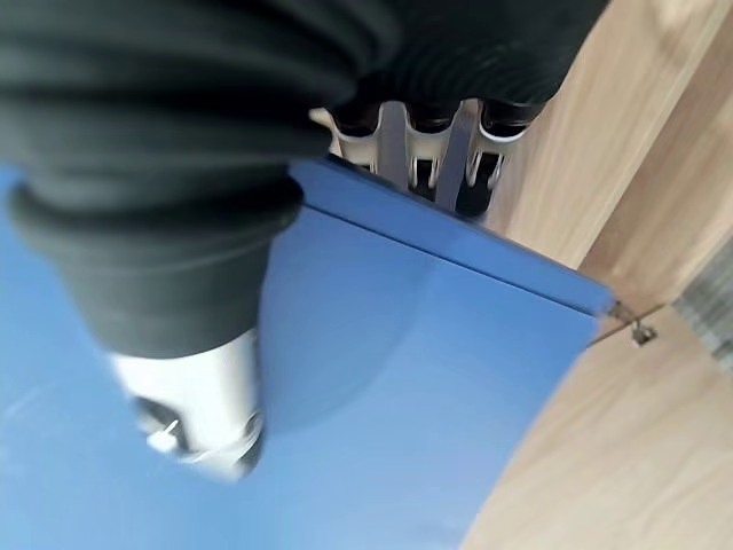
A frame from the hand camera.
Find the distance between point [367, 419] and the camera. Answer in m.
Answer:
0.141 metres.
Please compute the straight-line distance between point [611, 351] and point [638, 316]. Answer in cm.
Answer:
10.3 centimetres.
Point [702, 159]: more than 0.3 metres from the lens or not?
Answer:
Yes.
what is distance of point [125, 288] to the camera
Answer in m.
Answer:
0.060 metres.
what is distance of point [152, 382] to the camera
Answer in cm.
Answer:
7.9 centimetres.
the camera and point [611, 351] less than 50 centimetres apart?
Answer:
No.
